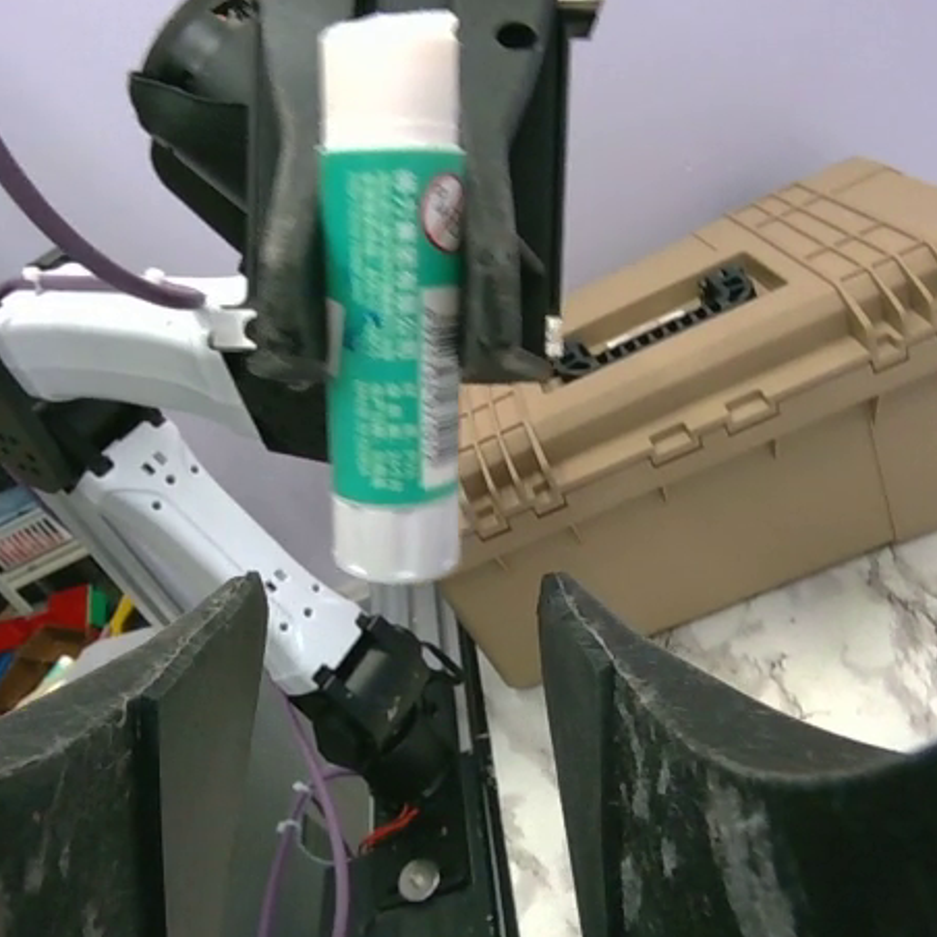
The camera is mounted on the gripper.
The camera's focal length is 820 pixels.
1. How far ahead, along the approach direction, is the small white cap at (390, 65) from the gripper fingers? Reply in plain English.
Approx. 2.0 cm.
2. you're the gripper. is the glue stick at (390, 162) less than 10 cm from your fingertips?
Yes
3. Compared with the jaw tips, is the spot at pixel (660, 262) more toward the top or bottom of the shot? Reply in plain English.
The spot at pixel (660, 262) is closer to the top edge than the jaw tips.
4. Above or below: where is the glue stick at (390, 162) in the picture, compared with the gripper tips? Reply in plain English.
In the picture, the glue stick at (390, 162) is above the gripper tips.
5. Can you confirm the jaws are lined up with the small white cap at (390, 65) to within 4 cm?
No
